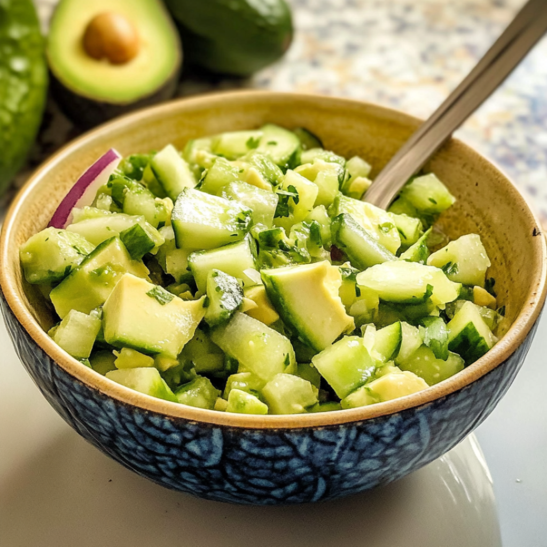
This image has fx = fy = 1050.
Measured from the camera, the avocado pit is 0.513 metres away.
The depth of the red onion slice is 0.347 metres.
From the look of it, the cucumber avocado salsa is 0.303 metres from the camera.
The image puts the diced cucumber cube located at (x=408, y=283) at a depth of 0.303 metres.
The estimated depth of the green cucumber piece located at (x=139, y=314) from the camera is 0.288 metres.
